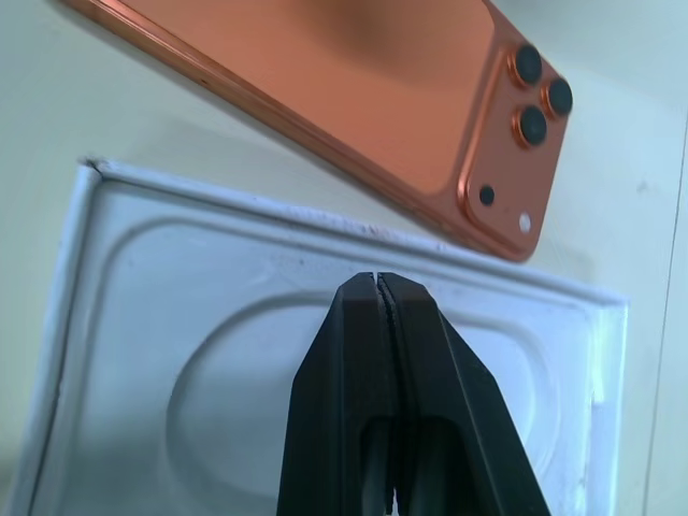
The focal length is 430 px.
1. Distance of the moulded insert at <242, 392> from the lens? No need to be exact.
Close to 4 in.
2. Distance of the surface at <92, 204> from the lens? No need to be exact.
Close to 3 in.
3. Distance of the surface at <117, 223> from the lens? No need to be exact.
Close to 3 in.
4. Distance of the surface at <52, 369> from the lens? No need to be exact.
Close to 3 in.
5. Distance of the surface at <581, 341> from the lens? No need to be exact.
Close to 6 in.
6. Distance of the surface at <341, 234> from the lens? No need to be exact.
Close to 4 in.
